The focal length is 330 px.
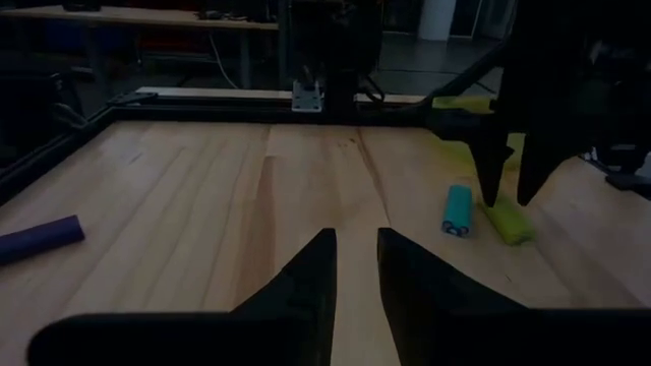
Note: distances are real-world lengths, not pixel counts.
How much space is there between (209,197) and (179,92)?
405 mm

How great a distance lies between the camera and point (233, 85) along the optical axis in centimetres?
293.7

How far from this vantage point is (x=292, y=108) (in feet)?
1.797

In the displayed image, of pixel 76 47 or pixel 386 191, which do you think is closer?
pixel 386 191

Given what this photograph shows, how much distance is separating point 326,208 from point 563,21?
0.260 m

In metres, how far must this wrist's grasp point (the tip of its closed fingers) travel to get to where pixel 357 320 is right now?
0.149

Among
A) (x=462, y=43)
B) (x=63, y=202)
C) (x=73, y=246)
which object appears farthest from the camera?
(x=462, y=43)

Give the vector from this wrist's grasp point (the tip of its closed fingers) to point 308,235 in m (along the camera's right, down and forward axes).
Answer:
(-0.028, 0.028, 0.204)

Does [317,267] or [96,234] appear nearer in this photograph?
[317,267]

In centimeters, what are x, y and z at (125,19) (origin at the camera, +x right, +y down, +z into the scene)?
(-141.8, -116.8, 228.7)

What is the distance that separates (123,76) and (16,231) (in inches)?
147.11

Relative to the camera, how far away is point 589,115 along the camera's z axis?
24.7 cm

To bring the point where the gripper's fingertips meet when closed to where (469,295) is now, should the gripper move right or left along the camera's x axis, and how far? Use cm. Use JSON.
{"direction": "right", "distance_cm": 1.7}

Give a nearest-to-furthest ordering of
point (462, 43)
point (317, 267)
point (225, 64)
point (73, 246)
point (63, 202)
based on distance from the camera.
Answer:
point (317, 267) → point (73, 246) → point (63, 202) → point (225, 64) → point (462, 43)

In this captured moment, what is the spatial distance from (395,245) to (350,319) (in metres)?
0.167

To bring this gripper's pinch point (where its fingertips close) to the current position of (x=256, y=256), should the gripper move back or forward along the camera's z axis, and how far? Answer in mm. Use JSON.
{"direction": "forward", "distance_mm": 176}

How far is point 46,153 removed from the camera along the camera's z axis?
1.278ft

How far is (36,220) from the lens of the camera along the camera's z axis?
0.309m

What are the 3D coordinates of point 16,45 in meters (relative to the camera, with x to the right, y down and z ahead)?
(-2.575, -1.168, 2.710)

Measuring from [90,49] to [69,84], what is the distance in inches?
40.27

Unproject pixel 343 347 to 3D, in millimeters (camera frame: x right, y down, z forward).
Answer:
(10, 107, 218)

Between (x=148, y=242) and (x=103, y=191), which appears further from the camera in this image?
(x=103, y=191)

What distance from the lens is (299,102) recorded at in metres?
0.573

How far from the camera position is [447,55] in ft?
15.318

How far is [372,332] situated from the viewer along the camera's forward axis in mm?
228

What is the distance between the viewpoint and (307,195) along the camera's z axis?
1.214ft

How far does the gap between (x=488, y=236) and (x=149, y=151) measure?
42.8cm
